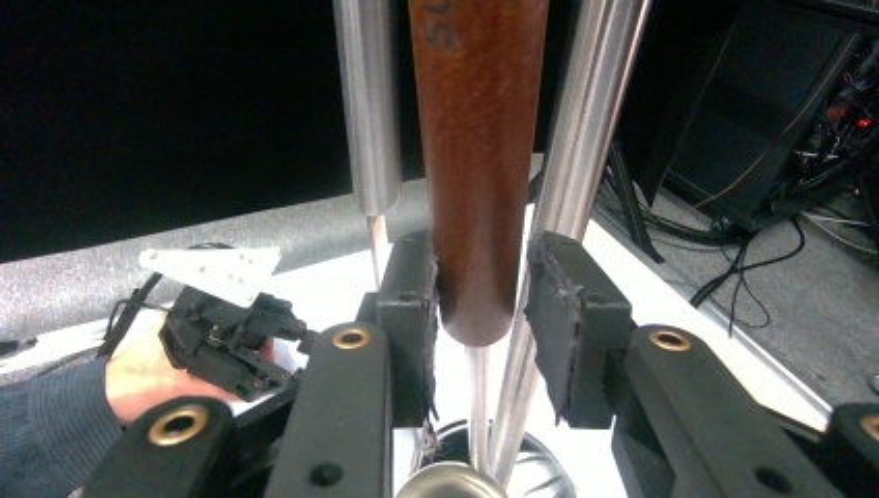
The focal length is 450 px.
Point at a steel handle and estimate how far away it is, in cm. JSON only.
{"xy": [365, 104], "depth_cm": 13.5}
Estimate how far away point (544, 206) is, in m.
0.148
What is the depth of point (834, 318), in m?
1.312
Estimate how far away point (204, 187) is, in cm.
123.2
